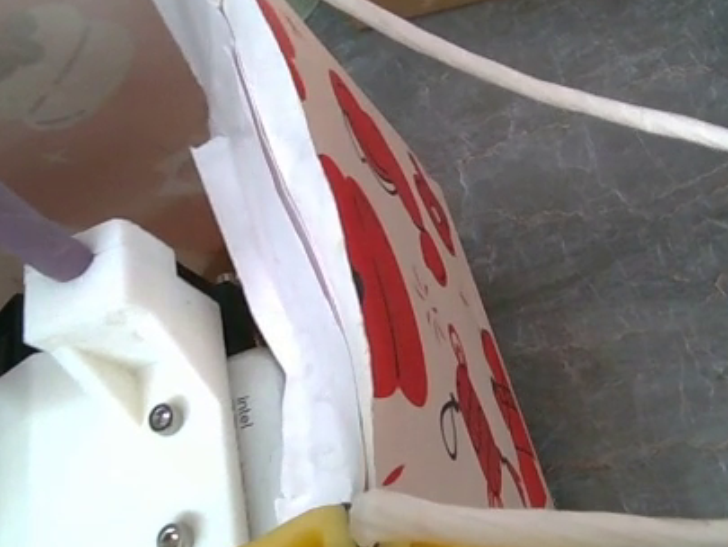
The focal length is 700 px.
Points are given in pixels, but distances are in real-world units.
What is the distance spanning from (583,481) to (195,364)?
0.801ft

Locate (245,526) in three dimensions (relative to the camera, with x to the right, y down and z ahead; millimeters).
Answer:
(-19, 39, 110)

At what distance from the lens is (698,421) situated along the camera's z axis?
29.7 cm

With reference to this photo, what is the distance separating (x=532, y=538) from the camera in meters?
0.072

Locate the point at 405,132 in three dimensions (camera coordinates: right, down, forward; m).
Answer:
(0.025, -0.083, 0.416)

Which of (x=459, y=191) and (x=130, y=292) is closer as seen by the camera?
(x=130, y=292)

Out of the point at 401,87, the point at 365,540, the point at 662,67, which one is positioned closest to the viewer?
the point at 365,540

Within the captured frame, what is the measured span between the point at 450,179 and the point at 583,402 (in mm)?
143

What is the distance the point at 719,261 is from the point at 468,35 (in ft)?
0.653

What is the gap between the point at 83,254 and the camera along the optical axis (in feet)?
0.379

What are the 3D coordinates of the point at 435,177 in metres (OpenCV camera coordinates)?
(0.041, -0.054, 0.396)

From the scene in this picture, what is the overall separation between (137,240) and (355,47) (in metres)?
0.369

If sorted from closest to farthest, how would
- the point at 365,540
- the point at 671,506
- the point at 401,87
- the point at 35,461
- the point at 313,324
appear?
the point at 365,540
the point at 313,324
the point at 35,461
the point at 671,506
the point at 401,87

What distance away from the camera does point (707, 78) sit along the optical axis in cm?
34.2

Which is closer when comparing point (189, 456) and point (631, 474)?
point (189, 456)

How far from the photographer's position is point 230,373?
122 millimetres

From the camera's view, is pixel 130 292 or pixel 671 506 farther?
pixel 671 506

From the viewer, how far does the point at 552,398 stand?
32.9cm

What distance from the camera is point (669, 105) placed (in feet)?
1.137

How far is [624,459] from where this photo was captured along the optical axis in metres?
0.307

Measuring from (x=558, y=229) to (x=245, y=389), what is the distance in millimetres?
266

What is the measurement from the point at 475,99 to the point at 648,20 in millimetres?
99

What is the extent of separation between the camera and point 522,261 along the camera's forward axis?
0.358 meters
